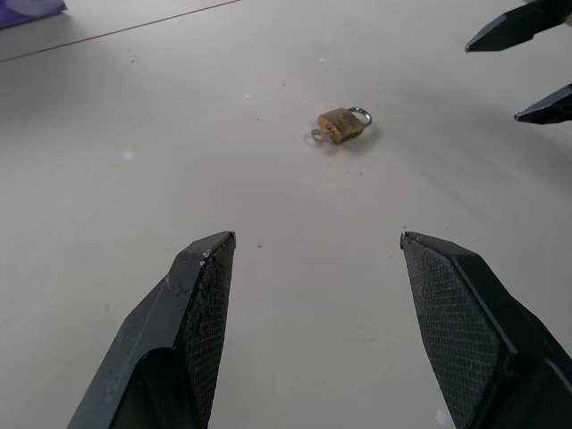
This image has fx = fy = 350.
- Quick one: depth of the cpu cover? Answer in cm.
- I can't spot any cpu cover.
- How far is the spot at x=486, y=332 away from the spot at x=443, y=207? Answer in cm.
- The distance of the spot at x=486, y=332 from the spot at x=443, y=207 is about 17.5 cm.
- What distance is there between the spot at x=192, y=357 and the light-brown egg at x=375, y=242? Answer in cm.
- I can't answer that: there isn't a light-brown egg in the photo.
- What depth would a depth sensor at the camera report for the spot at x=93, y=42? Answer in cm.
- The camera is separated from the spot at x=93, y=42 by 25.5 cm.
